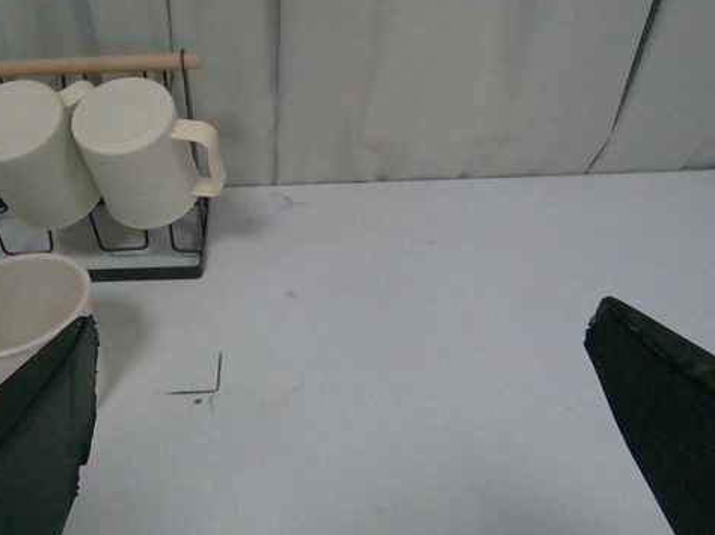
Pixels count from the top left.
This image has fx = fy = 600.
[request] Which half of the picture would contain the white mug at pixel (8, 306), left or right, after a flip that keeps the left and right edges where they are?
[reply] left
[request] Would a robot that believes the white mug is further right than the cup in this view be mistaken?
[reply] yes
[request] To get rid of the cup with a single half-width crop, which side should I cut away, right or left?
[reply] left
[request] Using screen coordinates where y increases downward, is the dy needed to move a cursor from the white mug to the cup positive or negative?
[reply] negative
